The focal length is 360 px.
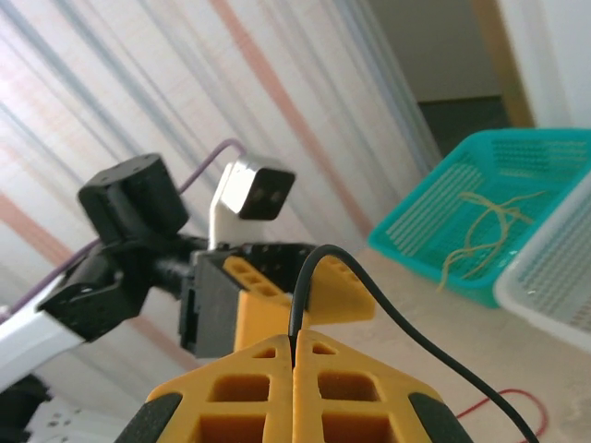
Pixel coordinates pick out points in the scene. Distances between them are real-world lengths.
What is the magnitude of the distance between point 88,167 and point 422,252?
651mm

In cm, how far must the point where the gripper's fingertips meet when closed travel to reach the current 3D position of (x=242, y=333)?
10.2

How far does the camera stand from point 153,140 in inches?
27.04

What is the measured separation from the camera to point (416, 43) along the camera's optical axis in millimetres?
2829

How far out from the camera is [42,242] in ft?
2.14

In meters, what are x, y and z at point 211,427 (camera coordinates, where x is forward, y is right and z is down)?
(0.060, -0.014, 0.035)

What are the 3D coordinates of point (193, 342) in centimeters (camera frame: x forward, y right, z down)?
(22.4, -6.2, 7.6)

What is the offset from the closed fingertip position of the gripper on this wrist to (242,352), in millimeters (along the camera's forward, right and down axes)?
(-14, -12, -5)

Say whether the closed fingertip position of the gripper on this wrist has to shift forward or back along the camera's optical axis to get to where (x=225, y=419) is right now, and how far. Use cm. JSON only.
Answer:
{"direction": "back", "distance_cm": 3.4}

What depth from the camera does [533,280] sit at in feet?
1.55

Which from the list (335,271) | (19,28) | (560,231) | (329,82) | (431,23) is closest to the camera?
(335,271)

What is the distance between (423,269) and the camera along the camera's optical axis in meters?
0.56

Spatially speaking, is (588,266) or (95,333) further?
(588,266)

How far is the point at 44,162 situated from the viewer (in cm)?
62.5

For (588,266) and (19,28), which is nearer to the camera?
(588,266)

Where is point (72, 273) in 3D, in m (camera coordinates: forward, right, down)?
(0.325, -0.199, 0.049)

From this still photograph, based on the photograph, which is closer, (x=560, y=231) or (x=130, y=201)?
(x=130, y=201)

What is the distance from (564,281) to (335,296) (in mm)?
401

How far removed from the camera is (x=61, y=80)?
0.61 m

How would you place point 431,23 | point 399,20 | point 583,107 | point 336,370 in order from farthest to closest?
point 399,20 → point 431,23 → point 583,107 → point 336,370

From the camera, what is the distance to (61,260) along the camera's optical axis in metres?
0.67

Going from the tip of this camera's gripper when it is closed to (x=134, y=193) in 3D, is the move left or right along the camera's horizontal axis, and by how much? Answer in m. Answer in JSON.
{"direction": "left", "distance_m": 0.120}

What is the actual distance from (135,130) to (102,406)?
1.868 ft

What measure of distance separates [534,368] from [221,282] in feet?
1.53

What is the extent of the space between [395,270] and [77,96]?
674mm

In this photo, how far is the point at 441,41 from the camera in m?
2.63

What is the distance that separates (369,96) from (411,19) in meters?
2.30
